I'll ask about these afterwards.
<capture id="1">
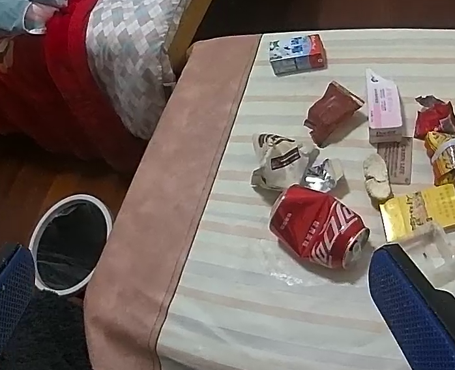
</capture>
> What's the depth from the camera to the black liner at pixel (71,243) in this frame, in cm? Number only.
100.1
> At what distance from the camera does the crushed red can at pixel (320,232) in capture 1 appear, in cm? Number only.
46.0
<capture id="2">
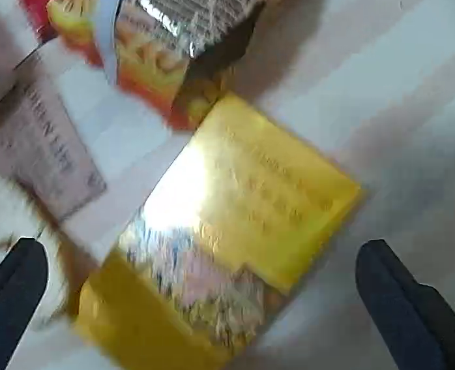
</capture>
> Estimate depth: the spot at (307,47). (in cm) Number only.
13.9
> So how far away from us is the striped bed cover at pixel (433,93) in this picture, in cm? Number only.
13.1
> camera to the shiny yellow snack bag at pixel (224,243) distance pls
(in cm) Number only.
12.9
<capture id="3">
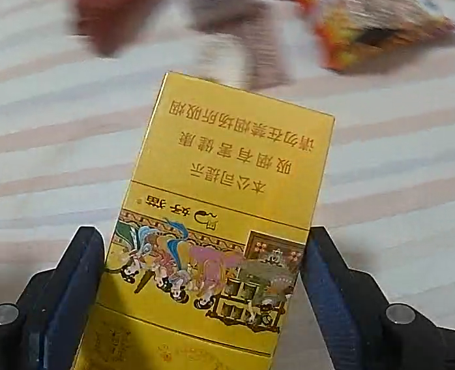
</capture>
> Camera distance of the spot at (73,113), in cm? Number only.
28.2
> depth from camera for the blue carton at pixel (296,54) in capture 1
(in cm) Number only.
63.4
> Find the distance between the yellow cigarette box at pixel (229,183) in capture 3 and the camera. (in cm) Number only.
11.3
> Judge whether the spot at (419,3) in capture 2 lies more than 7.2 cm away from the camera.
yes
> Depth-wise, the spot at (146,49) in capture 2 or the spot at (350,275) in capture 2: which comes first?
spot at (146,49) in capture 2
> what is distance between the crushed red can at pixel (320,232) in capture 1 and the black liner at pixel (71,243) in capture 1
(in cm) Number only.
75.3
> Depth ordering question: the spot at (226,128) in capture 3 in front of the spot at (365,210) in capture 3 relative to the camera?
yes
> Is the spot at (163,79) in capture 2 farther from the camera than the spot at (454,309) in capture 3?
no
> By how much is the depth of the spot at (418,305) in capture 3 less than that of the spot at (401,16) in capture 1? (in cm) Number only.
104.7
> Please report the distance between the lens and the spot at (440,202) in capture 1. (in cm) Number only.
45.1
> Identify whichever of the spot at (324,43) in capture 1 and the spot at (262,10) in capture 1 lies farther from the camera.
spot at (262,10) in capture 1
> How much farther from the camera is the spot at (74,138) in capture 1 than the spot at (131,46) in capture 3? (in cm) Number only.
89.1
